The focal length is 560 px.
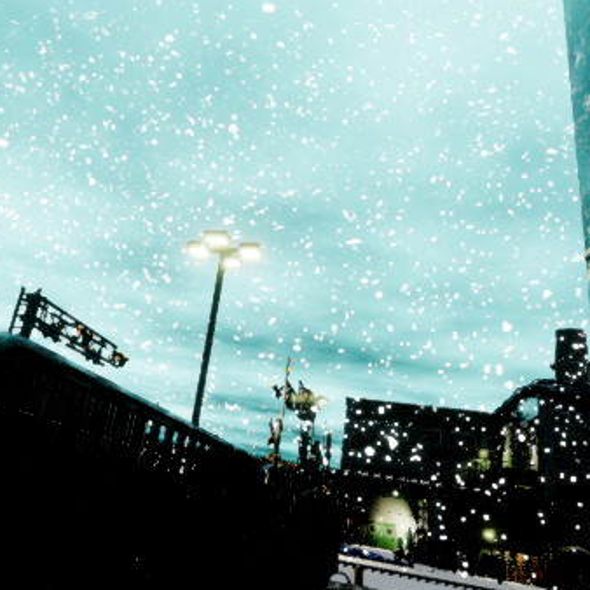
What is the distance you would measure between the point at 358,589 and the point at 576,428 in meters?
45.0

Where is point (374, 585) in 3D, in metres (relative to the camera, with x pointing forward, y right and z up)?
(25.40, 3.23, -12.60)

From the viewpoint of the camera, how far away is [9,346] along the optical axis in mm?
746

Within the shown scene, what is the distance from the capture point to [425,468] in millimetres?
61816

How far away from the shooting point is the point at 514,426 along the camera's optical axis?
56740 millimetres

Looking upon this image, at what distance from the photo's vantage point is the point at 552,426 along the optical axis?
153ft

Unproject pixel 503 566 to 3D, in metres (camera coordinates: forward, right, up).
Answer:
(42.69, 14.44, -19.25)

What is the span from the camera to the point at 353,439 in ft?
210

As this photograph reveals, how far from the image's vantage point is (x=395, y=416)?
64.3m

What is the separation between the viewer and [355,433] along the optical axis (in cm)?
6430

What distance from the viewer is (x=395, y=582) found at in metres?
28.7

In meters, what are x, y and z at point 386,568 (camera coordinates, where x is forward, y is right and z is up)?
(32.43, 4.80, -15.10)

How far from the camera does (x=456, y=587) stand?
31322mm
